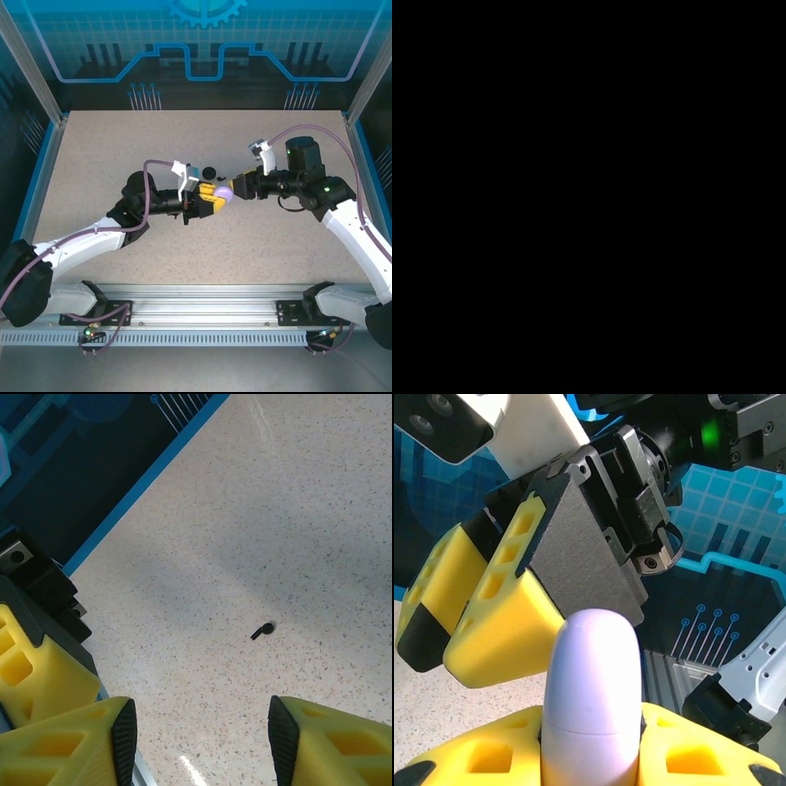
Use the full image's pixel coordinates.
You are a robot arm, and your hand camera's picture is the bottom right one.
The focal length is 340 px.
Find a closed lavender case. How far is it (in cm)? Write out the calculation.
Location: (593, 698)
Edges: (542, 710), (641, 710)
Size in pixels = 641 - 542 = 99 px
Real size ≈ 1.9 cm
Depth = focal length * real size / size in pixels = 340 * 1.9 / 99 = 6.5 cm
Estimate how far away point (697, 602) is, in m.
0.686
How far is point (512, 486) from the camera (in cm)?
15.3
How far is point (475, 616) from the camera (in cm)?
10.2
